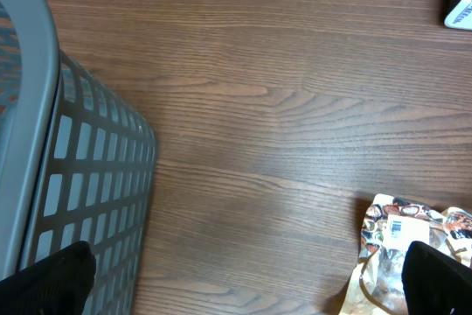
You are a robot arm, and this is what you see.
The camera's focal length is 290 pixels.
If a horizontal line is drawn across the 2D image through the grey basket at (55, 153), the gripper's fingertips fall below it.
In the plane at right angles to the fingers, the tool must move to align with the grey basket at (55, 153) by 10.5 cm to the left and 0.1 cm up.
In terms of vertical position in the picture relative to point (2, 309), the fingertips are further up.
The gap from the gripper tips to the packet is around 33.2 cm.
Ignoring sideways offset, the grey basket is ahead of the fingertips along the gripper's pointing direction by 8.0 cm.
